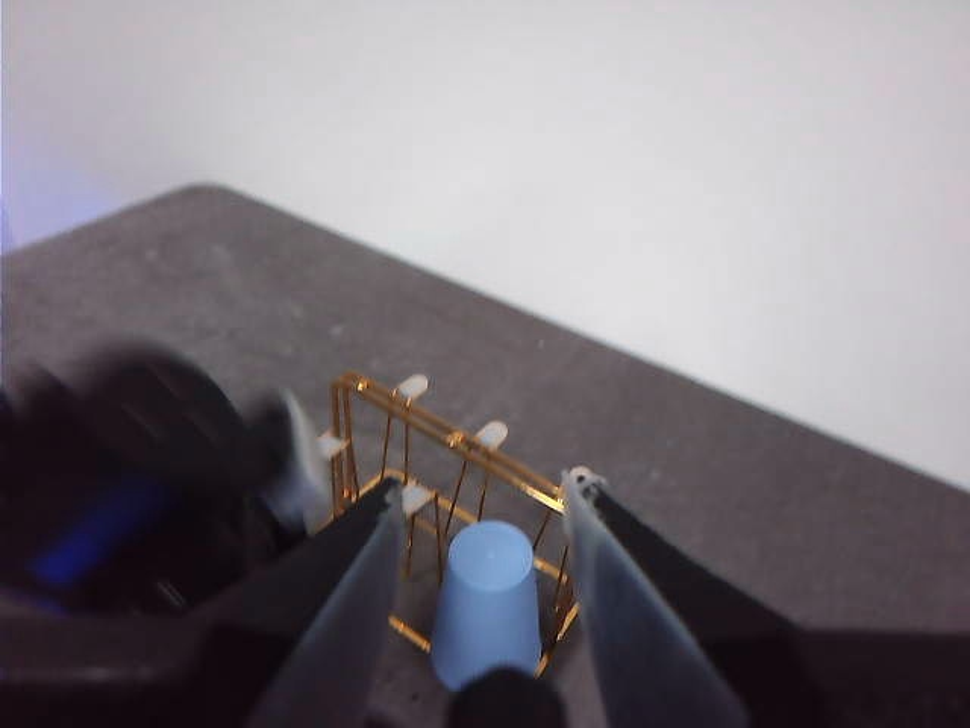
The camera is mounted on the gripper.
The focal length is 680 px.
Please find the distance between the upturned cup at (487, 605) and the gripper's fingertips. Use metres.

About 0.334 metres from the upturned cup at (487, 605).

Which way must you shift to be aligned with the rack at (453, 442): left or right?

Left!

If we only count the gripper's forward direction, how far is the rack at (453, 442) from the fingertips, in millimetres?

Estimated 329 millimetres.

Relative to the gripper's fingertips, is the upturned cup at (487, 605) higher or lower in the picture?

In the picture, the upturned cup at (487, 605) appears lower than the gripper's fingertips.

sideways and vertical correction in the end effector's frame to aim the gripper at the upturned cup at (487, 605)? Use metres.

Go 0.006 metres left and 0.228 metres down.

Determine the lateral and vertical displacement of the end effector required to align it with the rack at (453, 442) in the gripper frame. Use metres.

Move 0.031 metres left and 0.158 metres down.

